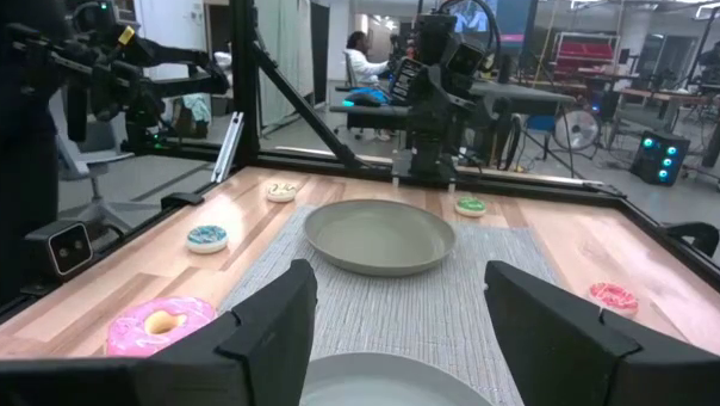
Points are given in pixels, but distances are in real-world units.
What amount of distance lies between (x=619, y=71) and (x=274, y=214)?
460.3cm

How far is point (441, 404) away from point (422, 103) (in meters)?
0.403

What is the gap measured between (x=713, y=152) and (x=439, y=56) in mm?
4526

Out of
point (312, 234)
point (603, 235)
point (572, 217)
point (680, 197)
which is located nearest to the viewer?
point (312, 234)

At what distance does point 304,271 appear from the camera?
0.097 metres

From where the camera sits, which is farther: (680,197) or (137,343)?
(680,197)

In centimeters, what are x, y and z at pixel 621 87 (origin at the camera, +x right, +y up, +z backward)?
(274.5, 120.5, -399.9)

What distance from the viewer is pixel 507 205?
0.683 meters

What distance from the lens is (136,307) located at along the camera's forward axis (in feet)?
1.053

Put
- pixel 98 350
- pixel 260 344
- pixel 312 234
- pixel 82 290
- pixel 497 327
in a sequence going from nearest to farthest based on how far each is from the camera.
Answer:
1. pixel 260 344
2. pixel 497 327
3. pixel 98 350
4. pixel 82 290
5. pixel 312 234

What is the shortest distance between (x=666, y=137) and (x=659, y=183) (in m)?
0.419

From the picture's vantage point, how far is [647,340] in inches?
2.40

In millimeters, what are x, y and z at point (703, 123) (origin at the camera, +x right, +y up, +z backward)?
(3371, 776, -3718)

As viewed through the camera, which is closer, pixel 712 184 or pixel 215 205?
pixel 215 205

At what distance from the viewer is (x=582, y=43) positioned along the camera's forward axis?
3996 mm

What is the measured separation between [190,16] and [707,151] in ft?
16.847

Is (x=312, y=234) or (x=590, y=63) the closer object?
(x=312, y=234)

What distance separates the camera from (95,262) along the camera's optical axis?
423 millimetres

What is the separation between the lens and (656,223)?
1.981ft

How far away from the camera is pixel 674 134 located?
3540 millimetres

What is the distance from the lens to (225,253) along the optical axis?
465 millimetres

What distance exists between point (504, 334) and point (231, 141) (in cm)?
71.1

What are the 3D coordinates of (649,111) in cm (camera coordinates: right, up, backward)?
(302.5, 95.3, -397.8)
